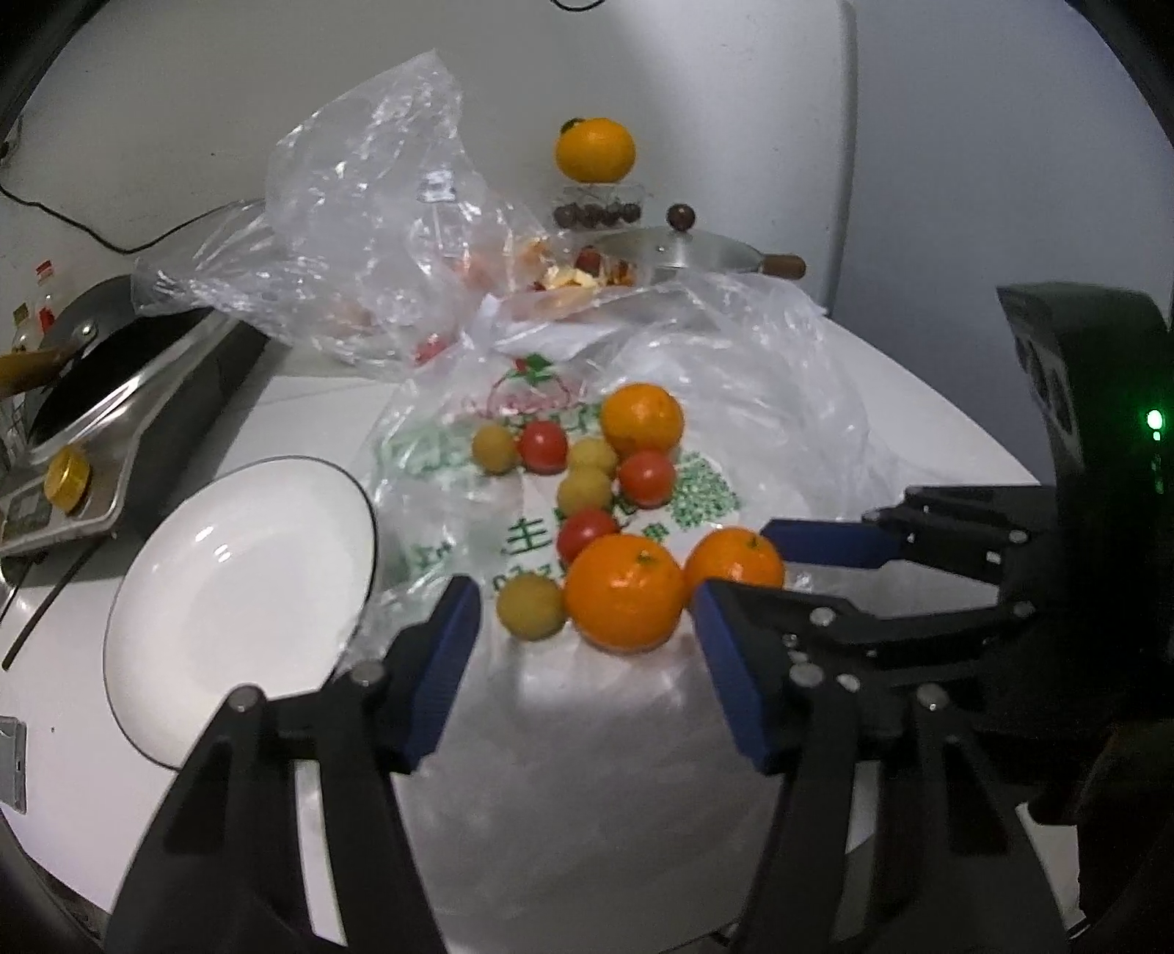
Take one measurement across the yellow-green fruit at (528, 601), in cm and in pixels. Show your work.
Real size ~ 2.8 cm
Endpoints: (524, 572), (535, 642)
Size in the image = sqrt((535 - 524)**2 + (642 - 572)**2) = 71 px
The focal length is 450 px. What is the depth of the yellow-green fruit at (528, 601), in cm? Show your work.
Depth = focal length * real size / size in the image = 450 * 2.8 / 71 = 17.7 cm
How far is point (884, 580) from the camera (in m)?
0.182
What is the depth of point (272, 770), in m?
0.052
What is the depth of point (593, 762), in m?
0.130
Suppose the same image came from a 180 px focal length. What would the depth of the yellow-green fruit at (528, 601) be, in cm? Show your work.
Depth = focal length * real size / size in the image = 180 * 2.8 / 71 = 7.1 cm
